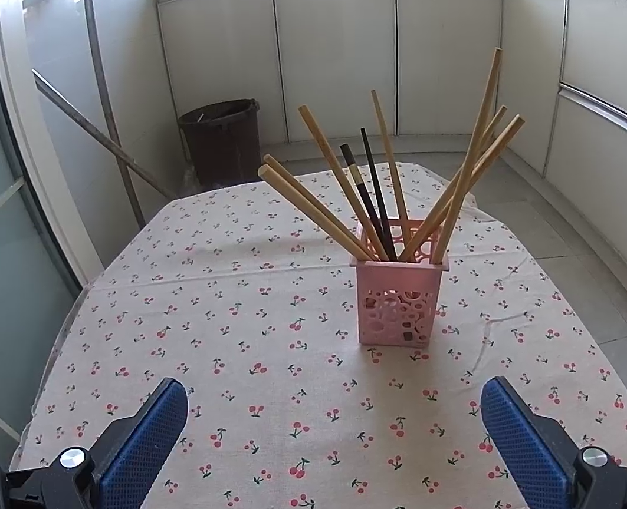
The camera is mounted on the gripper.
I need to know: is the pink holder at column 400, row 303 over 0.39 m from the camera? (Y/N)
N.
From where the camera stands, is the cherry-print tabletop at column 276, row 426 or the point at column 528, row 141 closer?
The cherry-print tabletop at column 276, row 426.
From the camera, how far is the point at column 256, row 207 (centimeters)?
56.3 cm.
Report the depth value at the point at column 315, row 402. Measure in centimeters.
29.4 cm.
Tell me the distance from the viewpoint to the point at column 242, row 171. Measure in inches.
42.9 in.
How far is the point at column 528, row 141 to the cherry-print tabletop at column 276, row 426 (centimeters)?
120.1 cm.
